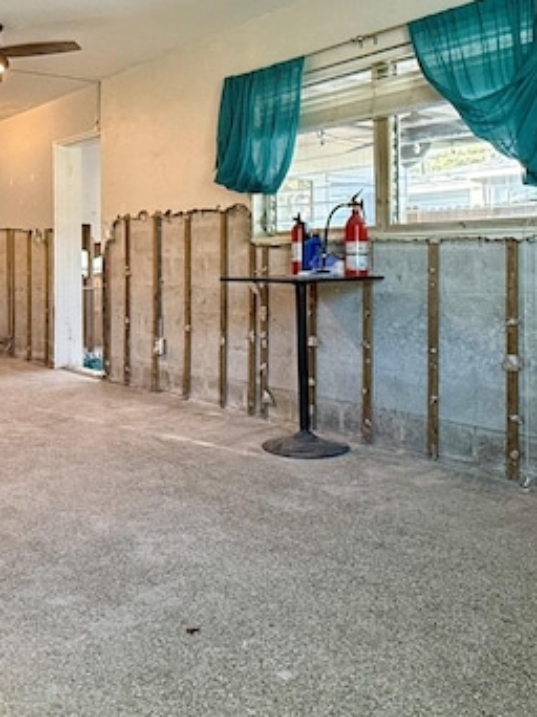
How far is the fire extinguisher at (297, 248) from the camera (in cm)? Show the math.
Edges: (297, 215), (297, 275)
True size ≈ 35.5 cm
Size in pixels = 275 - 215 = 60 px
Focal length ≈ 740 px
Distance from the camera = focal length · true size / size in pixels = 740 · 35.5 / 60 = 437.8 cm
